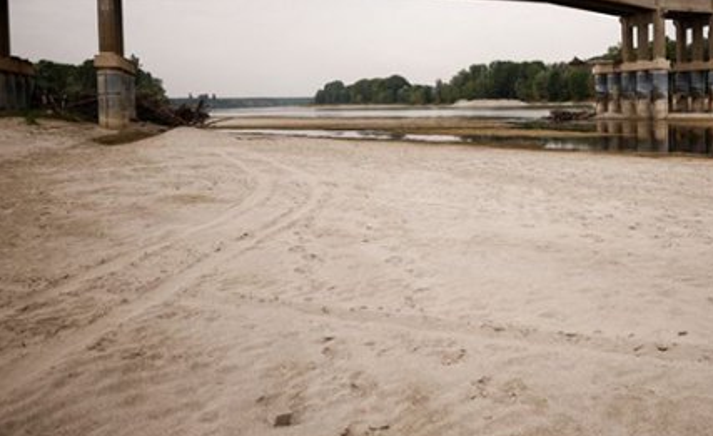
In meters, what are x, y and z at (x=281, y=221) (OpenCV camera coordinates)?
(-1.28, 0.06, 10.41)

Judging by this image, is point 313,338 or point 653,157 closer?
point 313,338

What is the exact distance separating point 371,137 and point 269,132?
9669 mm

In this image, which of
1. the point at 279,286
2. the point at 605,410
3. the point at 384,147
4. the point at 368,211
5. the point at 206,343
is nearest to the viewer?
the point at 605,410

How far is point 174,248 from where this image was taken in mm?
8675

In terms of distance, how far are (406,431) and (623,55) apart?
2500 inches

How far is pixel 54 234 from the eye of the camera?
958 centimetres

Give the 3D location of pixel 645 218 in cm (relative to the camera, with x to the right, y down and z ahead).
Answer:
(515, 0, 945)

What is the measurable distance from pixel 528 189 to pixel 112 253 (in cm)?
887

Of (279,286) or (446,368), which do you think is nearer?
(446,368)

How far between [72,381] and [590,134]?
37.7 meters

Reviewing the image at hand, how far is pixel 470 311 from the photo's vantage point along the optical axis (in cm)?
564

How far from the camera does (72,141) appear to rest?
27.0 meters

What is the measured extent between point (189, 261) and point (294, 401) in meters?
4.18

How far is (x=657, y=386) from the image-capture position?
393 centimetres

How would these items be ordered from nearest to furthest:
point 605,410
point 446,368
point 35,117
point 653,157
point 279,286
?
point 605,410 < point 446,368 < point 279,286 < point 653,157 < point 35,117

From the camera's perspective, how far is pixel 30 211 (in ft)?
37.3

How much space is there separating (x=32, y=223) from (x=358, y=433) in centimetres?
862

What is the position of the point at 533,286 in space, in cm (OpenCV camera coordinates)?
(203, 78, 624)

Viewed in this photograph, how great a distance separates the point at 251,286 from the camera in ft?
22.6

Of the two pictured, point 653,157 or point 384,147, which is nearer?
point 653,157

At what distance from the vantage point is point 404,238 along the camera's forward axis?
876 cm

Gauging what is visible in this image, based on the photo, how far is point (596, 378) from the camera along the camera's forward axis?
13.6 feet
